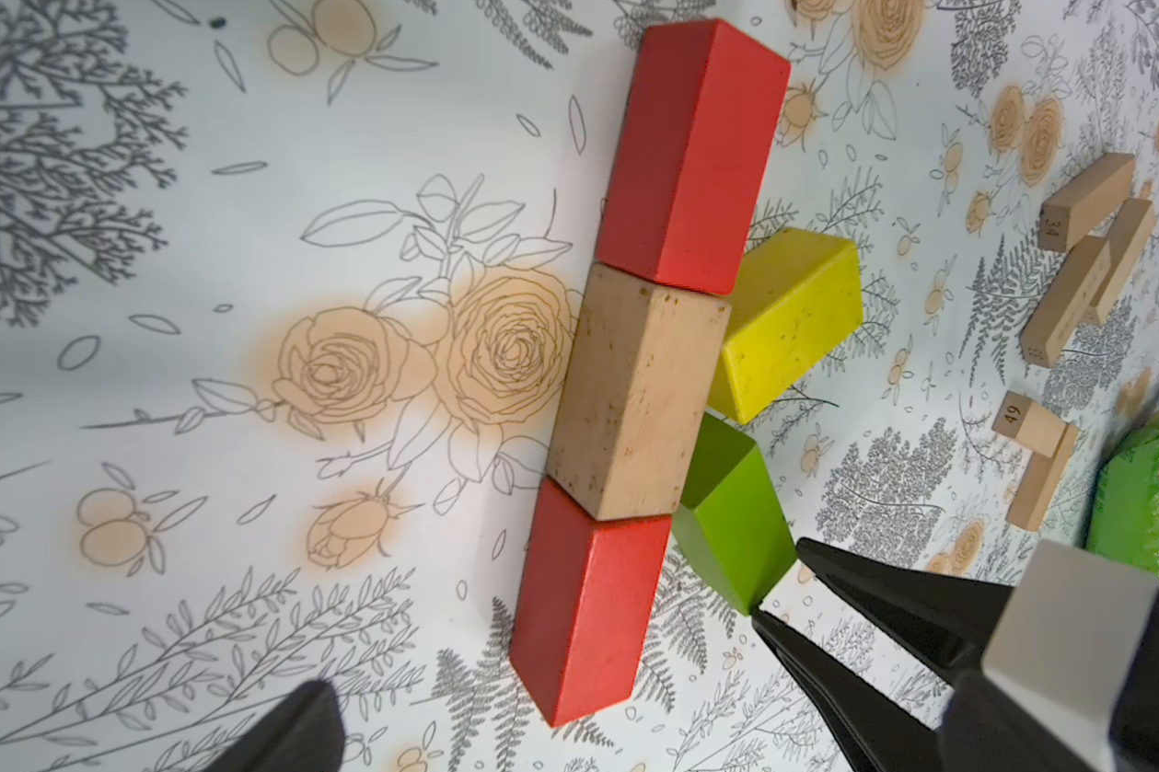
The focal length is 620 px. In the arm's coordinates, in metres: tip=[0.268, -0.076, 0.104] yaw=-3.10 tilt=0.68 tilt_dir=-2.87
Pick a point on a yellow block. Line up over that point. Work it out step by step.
Yellow block: pixel (787, 323)
Going straight down, the gripper lands at: (424, 472)
Error right in the picture: about 0.099 m
Error up in the picture: about 0.028 m
Picture right, in the arm's axes = (cos(yaw), sin(yaw)) = (cos(-3.10), sin(-3.10)) = (-0.999, -0.042)
Picture up, in the arm's axes = (-sin(yaw), cos(yaw)) = (0.042, -0.999)
Move = error right * picture right + error up * picture up = 0.099 * (-0.999, -0.042) + 0.028 * (0.042, -0.999) = (-0.098, -0.032) m
New position = tip + move = (0.268, -0.076) + (-0.098, -0.032) = (0.170, -0.108) m
Length of the move = sqrt((-0.098)^2 + (-0.032)^2) = 0.103 m
Lined up before moving (within 0.02 m)? 0.103 >= 0.02, so no
